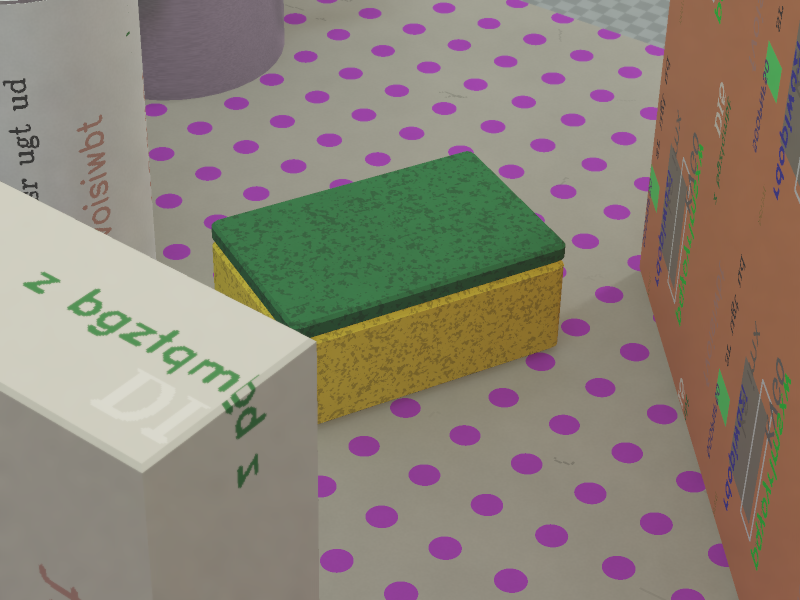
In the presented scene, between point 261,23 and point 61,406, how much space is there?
0.436 metres

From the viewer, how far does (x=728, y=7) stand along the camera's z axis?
496 millimetres

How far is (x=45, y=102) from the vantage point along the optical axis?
1.753ft

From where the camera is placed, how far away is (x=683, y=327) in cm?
56.1

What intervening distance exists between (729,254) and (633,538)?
0.082m

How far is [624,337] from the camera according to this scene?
595 millimetres

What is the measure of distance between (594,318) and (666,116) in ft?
0.225

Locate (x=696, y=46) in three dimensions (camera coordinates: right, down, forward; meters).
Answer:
(0.081, -0.070, 0.533)

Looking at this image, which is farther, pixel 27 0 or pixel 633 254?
pixel 633 254

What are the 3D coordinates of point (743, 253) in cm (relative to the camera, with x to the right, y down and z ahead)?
(8.6, -1.2, 48.9)

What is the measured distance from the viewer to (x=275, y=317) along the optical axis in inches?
21.34

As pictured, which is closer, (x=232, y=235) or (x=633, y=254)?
(x=232, y=235)

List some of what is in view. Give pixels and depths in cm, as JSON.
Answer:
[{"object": "sponge", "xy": [399, 278], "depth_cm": 55.1}]

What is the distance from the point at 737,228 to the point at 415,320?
0.103 meters

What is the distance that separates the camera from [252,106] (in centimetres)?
69.8

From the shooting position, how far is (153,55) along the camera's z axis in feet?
2.262

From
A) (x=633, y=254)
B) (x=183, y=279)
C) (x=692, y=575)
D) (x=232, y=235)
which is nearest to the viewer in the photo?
(x=183, y=279)

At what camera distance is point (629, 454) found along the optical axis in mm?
552
